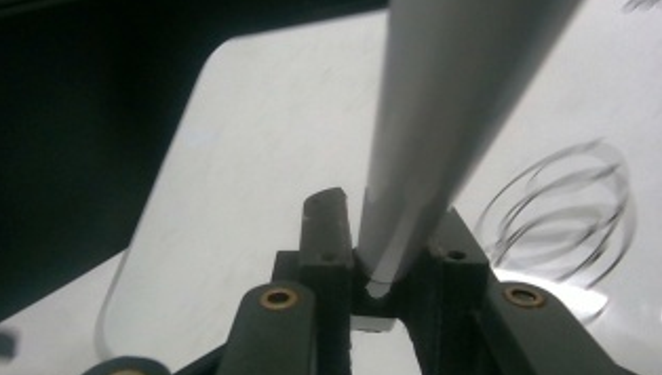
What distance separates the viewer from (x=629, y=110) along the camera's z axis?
0.590 feet

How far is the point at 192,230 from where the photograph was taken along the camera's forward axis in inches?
13.81

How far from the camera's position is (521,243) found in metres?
0.187

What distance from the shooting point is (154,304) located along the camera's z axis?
0.349 meters

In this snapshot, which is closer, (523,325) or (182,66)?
(523,325)

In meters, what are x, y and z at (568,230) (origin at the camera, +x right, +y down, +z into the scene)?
(0.093, 0.017, 0.177)

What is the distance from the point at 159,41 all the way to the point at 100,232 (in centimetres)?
31.9

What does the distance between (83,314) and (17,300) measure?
20.7 centimetres

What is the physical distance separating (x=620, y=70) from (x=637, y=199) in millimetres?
57

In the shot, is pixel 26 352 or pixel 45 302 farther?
pixel 45 302

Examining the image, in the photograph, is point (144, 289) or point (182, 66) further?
point (182, 66)

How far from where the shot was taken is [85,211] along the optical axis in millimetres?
680

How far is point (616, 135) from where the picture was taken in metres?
0.180

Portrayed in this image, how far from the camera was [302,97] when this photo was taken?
322 millimetres

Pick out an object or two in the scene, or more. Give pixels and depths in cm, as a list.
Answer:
- marker (456, 83): 3.9 cm
- scribble (561, 209): 18.2 cm

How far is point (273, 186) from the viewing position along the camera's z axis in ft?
1.010

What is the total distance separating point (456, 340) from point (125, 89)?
74.1 centimetres

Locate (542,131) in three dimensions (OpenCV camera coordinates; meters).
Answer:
(0.092, -0.024, 0.199)
